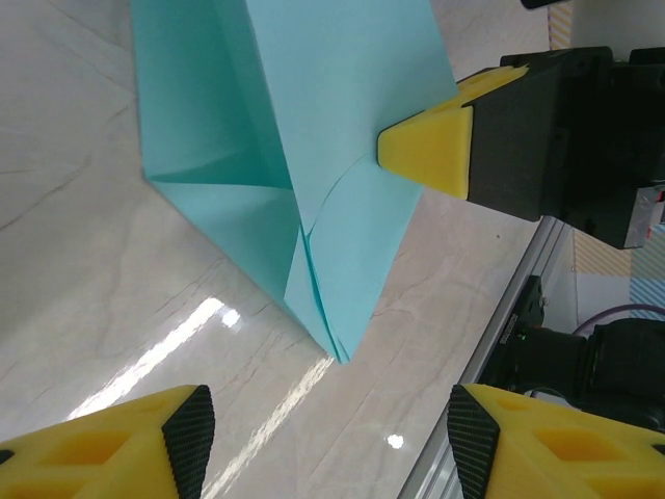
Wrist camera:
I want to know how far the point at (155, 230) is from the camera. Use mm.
Around 133 millimeters.
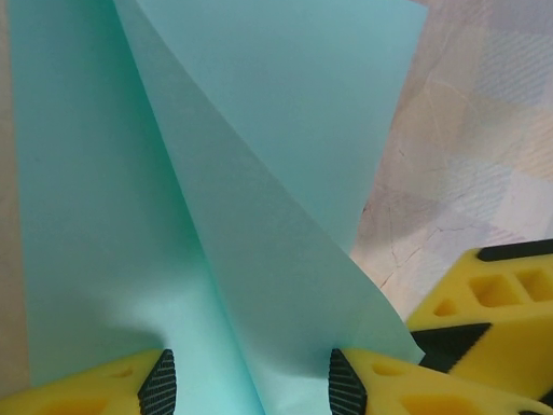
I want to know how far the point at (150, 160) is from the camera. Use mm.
Around 70 millimeters.
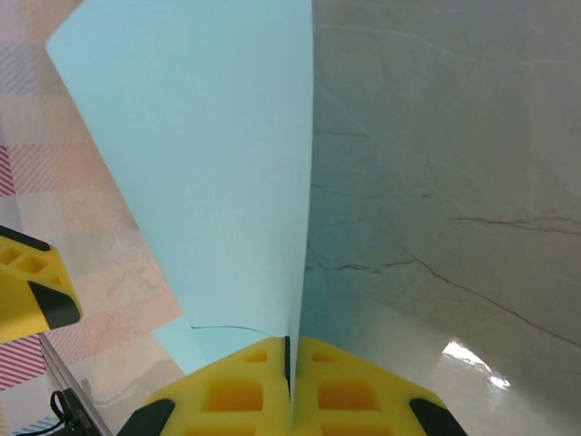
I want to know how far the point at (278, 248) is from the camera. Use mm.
Around 134 millimeters.
